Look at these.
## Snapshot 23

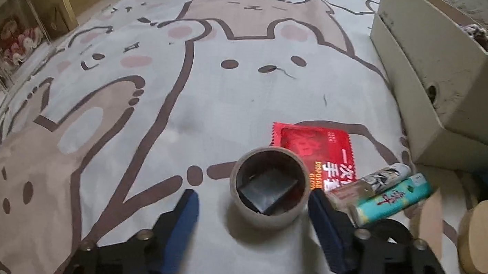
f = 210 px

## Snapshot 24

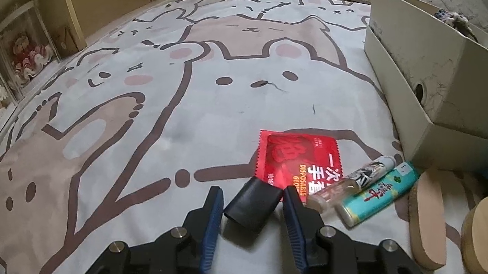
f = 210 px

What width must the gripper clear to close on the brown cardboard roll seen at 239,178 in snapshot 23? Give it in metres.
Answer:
0.042 meters
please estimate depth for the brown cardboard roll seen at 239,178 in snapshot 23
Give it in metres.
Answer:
0.115 meters
